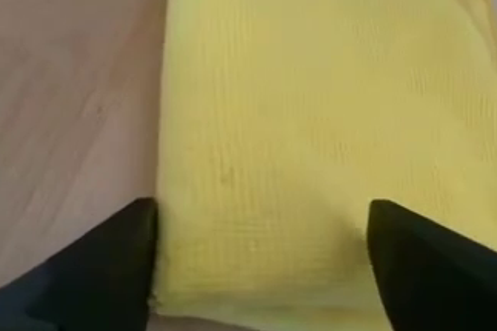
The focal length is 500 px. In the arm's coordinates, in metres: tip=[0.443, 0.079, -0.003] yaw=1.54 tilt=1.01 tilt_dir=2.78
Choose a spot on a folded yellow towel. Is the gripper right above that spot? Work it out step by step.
Folded yellow towel: at (333, 102)
Going straight down, the gripper lands at: (256, 233)
Error right in the image ≈ 0.028 m
Error up in the image ≈ 0.045 m
Image right, in the arm's axes = (cos(yaw), sin(yaw)) = (cos(1.54), sin(1.54)) = (0.031, 1.000)
Image up, in the arm's axes = (-sin(yaw), cos(yaw)) = (-1.000, 0.031)
Move = error right · image right + error up · image up = 0.028 · (0.031, 1.000) + 0.045 · (-1.000, 0.031) = (-0.044, 0.029) m
Target = tip + move = (0.443, 0.079) + (-0.044, 0.029) = (0.399, 0.108) m
Distance to move = √((-0.044)² + 0.029²) = 0.053 m
Lined up (within 0.02 m)? 0.053 ≥ 0.02, so no
